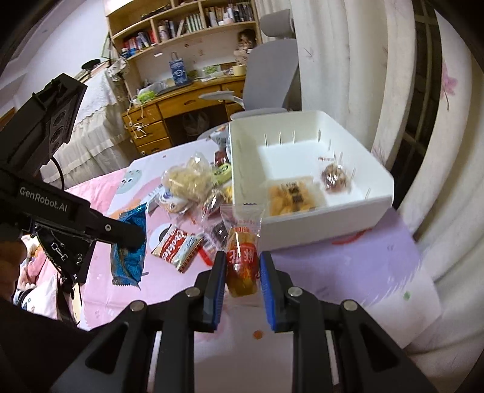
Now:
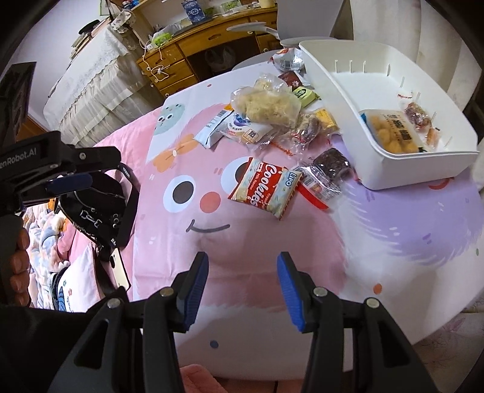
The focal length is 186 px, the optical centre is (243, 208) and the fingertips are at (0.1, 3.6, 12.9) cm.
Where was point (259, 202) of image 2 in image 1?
[167, 258]
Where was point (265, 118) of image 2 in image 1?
[182, 194]
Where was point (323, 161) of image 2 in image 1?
[220, 229]
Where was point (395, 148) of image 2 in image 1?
[285, 212]
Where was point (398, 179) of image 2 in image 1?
[281, 241]
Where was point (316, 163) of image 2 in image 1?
[214, 230]
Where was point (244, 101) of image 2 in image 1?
[169, 179]
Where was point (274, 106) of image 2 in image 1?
[188, 184]
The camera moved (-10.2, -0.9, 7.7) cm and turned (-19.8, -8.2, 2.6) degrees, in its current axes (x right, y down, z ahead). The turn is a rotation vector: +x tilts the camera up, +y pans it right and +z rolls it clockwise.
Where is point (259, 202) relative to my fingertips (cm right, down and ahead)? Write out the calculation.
Same point in image 1: (167, 258)
Lens distortion: too large to triangulate
Depth by eye ≈ 23.3 cm
Right of the camera = (x - centre x) · depth / focal length = (259 - 243) · 23.3 / 186 = 2.0 cm
Down from the camera = (y - centre y) · depth / focal length = (202 - 208) · 23.3 / 186 = -0.8 cm
Offset = (right, down, depth) - fingertips = (2.0, -0.8, 23.3) - (0.1, 3.6, 12.9) = (1.9, -4.4, 10.4) cm
Would closing now pinch that exact spot? no
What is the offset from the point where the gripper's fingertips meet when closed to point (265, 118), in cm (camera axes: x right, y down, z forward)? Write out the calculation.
Same point in image 1: (182, 194)
Lens distortion: too large to triangulate
Depth by eye ≈ 23.8 cm
Right of the camera ≈ 3.2 cm
Down from the camera ≈ -12.7 cm
Offset = (right, down, depth) - fingertips = (3.2, -12.7, 23.8) - (0.1, 3.6, 12.9) = (3.1, -16.3, 10.9) cm
Would closing now pinch that exact spot? no
